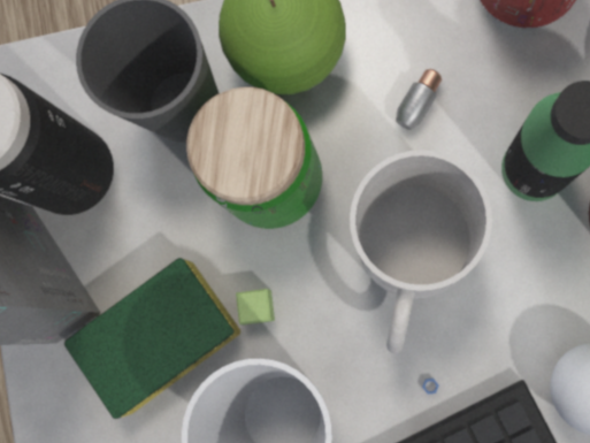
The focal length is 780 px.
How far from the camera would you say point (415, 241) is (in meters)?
0.52

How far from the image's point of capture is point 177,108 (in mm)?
460

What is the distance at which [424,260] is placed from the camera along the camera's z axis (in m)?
0.52

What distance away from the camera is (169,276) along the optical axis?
1.675 ft

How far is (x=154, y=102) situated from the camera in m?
0.56

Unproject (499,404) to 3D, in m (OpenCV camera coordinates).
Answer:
(0.130, 0.116, 0.488)

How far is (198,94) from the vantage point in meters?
0.47

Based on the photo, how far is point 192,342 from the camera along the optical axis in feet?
1.65

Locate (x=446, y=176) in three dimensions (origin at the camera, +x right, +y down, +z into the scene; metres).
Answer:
(0.091, -0.027, 0.466)

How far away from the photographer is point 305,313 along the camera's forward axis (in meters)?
0.53

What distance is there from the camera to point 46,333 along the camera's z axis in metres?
0.51

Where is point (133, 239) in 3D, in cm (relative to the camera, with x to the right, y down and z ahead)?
(-11.0, 1.3, 54.8)
